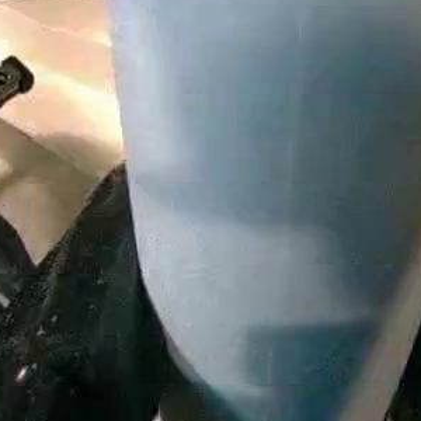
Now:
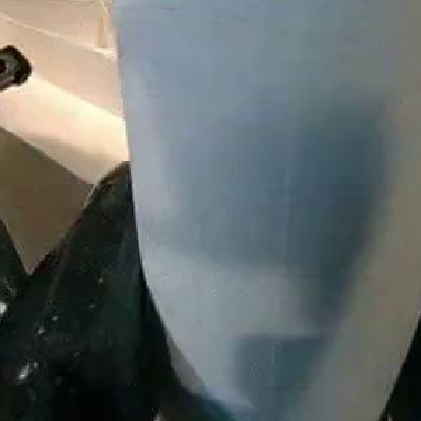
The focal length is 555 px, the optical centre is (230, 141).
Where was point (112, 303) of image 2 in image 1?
on the gripper
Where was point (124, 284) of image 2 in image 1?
on the gripper
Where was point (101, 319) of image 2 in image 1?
on the gripper
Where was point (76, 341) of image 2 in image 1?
on the gripper
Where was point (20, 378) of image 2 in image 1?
on the gripper
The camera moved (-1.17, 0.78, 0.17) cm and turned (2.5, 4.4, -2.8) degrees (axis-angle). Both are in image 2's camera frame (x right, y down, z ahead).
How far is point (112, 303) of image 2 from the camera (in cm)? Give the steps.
In image 1: it moves with the camera, so can't triangulate
Estimated depth ≈ 6.6 cm
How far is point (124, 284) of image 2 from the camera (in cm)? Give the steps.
In image 1: it moves with the camera, so can't triangulate
Estimated depth ≈ 6.9 cm
